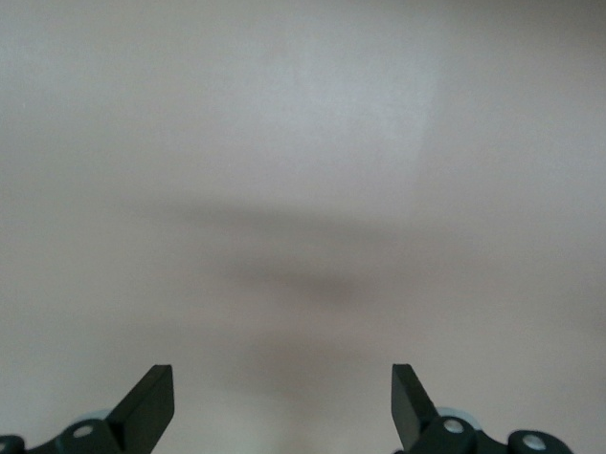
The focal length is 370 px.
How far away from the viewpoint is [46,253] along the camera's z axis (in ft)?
1.890

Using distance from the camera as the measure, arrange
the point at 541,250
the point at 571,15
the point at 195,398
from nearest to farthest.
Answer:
1. the point at 571,15
2. the point at 541,250
3. the point at 195,398

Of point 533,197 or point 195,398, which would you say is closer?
point 533,197

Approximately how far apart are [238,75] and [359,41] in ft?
0.547

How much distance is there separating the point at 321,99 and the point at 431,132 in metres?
0.159

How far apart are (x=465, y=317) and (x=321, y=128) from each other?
364 mm

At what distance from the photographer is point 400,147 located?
519mm

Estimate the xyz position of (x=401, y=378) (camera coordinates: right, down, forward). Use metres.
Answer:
(0.036, 0.056, 0.135)

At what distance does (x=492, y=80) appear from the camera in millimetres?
492

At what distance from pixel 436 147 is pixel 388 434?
18.95 inches

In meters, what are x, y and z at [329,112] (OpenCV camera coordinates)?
(0.037, -0.158, 0.512)

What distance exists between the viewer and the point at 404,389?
127 millimetres

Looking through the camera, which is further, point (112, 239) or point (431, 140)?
point (112, 239)

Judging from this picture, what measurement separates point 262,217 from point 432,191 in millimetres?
249

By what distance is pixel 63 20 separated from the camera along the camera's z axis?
1.630ft

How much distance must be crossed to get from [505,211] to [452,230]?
7.9cm

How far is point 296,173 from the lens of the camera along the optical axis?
1.751 ft

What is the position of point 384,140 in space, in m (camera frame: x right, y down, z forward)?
(0.114, -0.120, 0.517)

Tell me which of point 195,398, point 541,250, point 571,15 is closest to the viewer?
point 571,15

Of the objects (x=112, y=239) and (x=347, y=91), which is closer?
(x=347, y=91)

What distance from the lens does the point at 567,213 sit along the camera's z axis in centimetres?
52.9

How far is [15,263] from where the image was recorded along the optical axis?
0.582 metres

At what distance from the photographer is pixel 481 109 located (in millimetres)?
501
